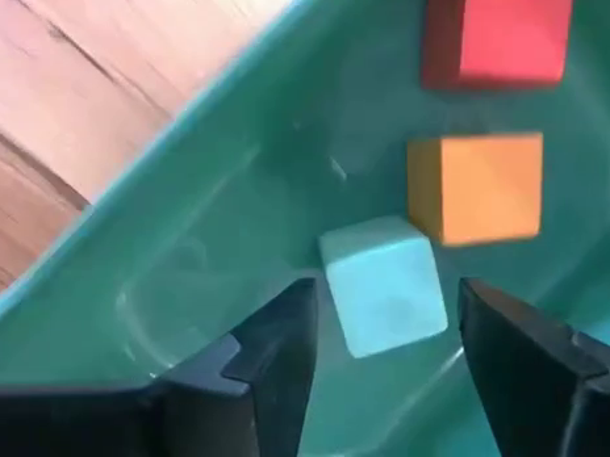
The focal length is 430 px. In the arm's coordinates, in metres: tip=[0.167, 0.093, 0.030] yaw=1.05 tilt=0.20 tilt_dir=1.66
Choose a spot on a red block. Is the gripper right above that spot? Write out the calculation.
Red block: pixel (496, 34)
Going straight down, the gripper lands at: (385, 279)
Gap right in the picture: about 0.029 m
Gap up in the picture: about 0.065 m
Picture right, in the arm's axes = (cos(yaw), sin(yaw)) = (cos(1.05), sin(1.05)) = (0.498, 0.867)
Picture up, in the arm's axes = (-sin(yaw), cos(yaw)) = (-0.867, 0.498)
Move = gap right * picture right + gap up * picture up = 0.029 * (0.498, 0.867) + 0.065 * (-0.867, 0.498) = (-0.042, 0.058) m
New position = tip + move = (0.167, 0.093) + (-0.042, 0.058) = (0.125, 0.151) m
Length of the move = sqrt((-0.042)^2 + 0.058^2) = 0.072 m
Lined up (within 0.02 m)? 0.072 >= 0.02, so no
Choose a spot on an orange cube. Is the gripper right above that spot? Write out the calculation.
Orange cube: pixel (476, 188)
Going straight down, the gripper lands at: (385, 279)
Gap right in the picture: about 0.028 m
Gap up in the picture: about 0.024 m
Picture right, in the arm's axes = (cos(yaw), sin(yaw)) = (cos(1.05), sin(1.05)) = (0.498, 0.867)
Picture up, in the arm's axes = (-sin(yaw), cos(yaw)) = (-0.867, 0.498)
Move = gap right * picture right + gap up * picture up = 0.028 * (0.498, 0.867) + 0.024 * (-0.867, 0.498) = (-0.007, 0.036) m
New position = tip + move = (0.167, 0.093) + (-0.007, 0.036) = (0.160, 0.129) m
Length of the move = sqrt((-0.007)^2 + 0.036^2) = 0.037 m
Lined up (within 0.02 m)? 0.037 >= 0.02, so no
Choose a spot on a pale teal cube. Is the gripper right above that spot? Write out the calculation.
Pale teal cube: pixel (381, 304)
Going straight down, the gripper lands at: (385, 279)
Gap right in the picture: about -0.001 m
Gap up in the picture: about -0.006 m
Picture right, in the arm's axes = (cos(yaw), sin(yaw)) = (cos(1.05), sin(1.05)) = (0.498, 0.867)
Picture up, in the arm's axes = (-sin(yaw), cos(yaw)) = (-0.867, 0.498)
Move = gap right * picture right + gap up * picture up = -0.001 * (0.498, 0.867) + (-0.006) * (-0.867, 0.498) = (0.005, -0.004) m
New position = tip + move = (0.167, 0.093) + (0.005, -0.004) = (0.172, 0.089) m
Length of the move = sqrt(0.005^2 + (-0.004)^2) = 0.006 m
Lined up (within 0.02 m)? 0.006 < 0.02, so yes
